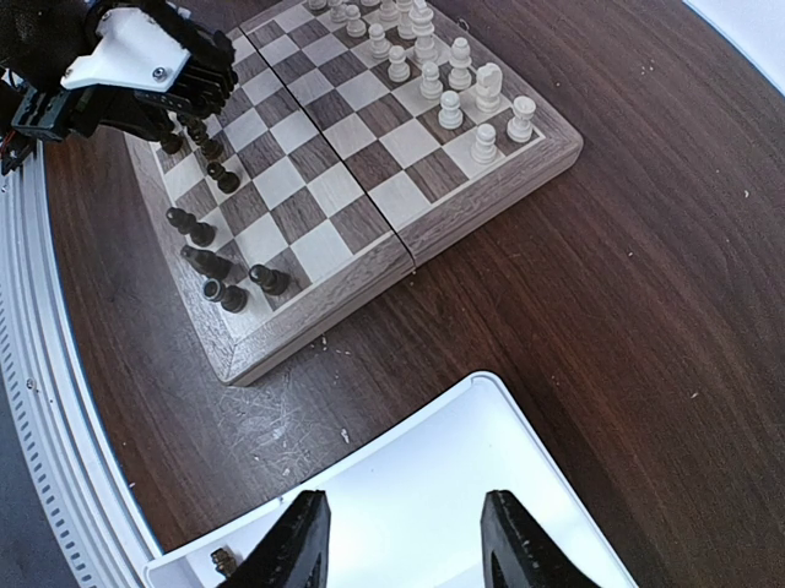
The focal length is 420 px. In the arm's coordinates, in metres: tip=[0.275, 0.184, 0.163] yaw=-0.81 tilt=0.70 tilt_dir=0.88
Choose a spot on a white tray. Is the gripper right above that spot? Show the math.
White tray: pixel (417, 477)
Going straight down, the gripper lands at: (430, 450)
Error right in the image ≈ -0.008 m
Error up in the image ≈ -0.017 m
Image right, in the arm's axes = (cos(yaw), sin(yaw)) = (cos(-0.81), sin(-0.81)) = (0.689, -0.724)
Image up, in the arm's axes = (-sin(yaw), cos(yaw)) = (0.724, 0.689)
Move = error right · image right + error up · image up = -0.008 · (0.689, -0.724) + (-0.017) · (0.724, 0.689) = (-0.018, -0.006) m
Target = tip + move = (0.275, 0.184) + (-0.018, -0.006) = (0.257, 0.178) m
Length of the move = √((-0.018)² + (-0.006)²) = 0.019 m
Lined up (within 0.02 m)? 0.019 < 0.02, so yes
